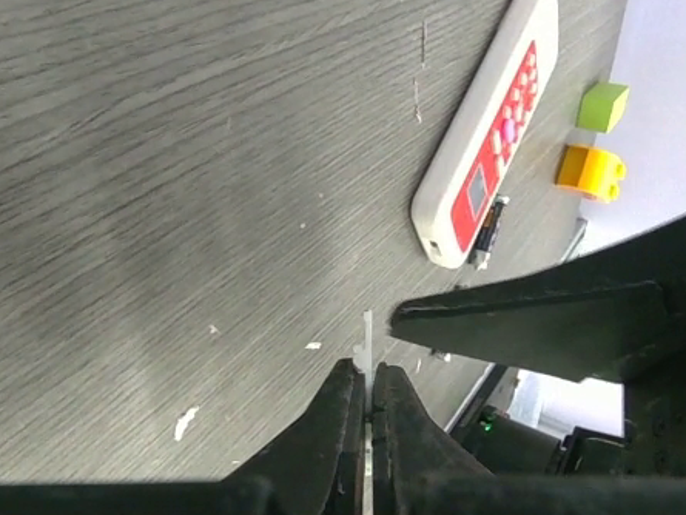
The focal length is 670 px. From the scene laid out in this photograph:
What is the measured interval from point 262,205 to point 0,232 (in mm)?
77

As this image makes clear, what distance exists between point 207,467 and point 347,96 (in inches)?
4.79

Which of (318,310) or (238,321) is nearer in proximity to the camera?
(238,321)

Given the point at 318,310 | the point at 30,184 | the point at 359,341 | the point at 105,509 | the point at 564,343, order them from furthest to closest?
the point at 359,341 → the point at 318,310 → the point at 564,343 → the point at 30,184 → the point at 105,509

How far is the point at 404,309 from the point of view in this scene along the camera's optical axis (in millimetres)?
186

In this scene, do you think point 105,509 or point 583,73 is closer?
point 105,509

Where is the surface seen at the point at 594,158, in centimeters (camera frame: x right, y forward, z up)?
(18.7, 48.9, 7.4)

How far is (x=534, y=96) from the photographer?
0.32 metres

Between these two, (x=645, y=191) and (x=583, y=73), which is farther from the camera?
(x=645, y=191)

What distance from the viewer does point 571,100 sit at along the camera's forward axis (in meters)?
0.47

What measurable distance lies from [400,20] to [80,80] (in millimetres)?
127

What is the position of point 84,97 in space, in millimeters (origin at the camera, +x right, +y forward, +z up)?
(-48, 128, 30)

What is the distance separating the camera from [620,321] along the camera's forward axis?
169mm

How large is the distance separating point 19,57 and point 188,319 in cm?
7.8

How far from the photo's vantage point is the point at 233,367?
0.650ft

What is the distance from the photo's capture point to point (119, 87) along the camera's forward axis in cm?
13.4

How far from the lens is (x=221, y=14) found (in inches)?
5.98

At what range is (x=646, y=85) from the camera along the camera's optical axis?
1.904 feet

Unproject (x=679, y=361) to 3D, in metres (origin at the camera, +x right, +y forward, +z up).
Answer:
(0.094, 0.179, -0.029)

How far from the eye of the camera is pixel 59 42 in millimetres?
121

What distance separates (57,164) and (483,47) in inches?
8.51

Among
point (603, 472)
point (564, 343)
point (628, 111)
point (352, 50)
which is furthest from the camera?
point (628, 111)

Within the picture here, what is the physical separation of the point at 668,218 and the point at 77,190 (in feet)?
2.04
